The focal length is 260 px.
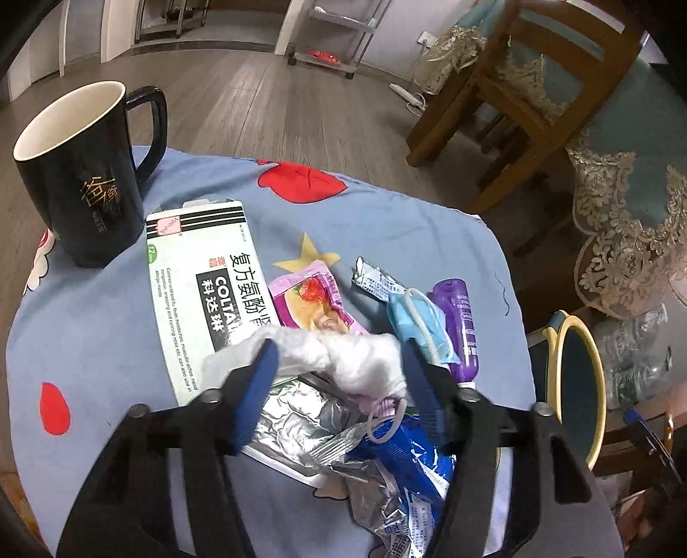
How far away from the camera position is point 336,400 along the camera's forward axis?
0.157 m

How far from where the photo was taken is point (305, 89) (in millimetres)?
846

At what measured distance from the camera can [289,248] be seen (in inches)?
7.82

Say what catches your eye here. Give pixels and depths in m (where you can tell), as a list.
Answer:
- purple tube [459, 326]: 0.199 m
- blue mask [420, 326]: 0.156 m
- pink wrapper [317, 304]: 0.177 m
- light-blue cloth [107, 308]
- white medicine box [197, 292]: 0.134 m
- black mug [81, 180]

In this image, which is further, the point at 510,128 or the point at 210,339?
the point at 510,128

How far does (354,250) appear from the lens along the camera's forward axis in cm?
22.6

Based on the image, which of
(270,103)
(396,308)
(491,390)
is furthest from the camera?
(270,103)

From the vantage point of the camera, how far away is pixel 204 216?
6.11 inches

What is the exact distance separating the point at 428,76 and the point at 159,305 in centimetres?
95.9

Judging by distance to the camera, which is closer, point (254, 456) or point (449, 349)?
point (254, 456)

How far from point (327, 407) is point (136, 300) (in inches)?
5.77

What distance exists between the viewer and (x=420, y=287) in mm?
235

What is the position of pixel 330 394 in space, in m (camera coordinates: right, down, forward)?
(-0.007, 0.072, 0.157)

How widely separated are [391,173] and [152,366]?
758 mm

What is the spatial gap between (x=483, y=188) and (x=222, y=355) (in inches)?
44.28

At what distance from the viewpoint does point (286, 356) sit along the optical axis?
12.6cm

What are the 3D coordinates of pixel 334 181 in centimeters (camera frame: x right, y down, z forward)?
(-0.6, -9.9, 25.0)

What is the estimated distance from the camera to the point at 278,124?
668mm
